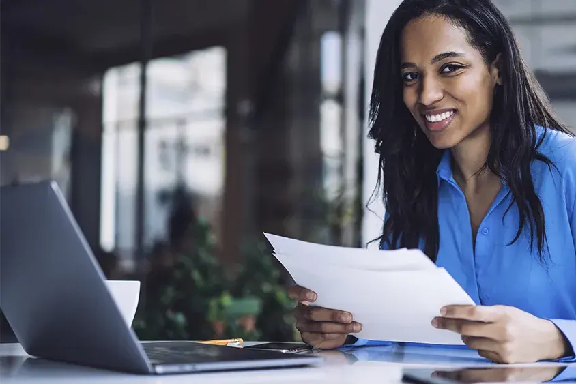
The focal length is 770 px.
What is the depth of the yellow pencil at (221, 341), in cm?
123.2
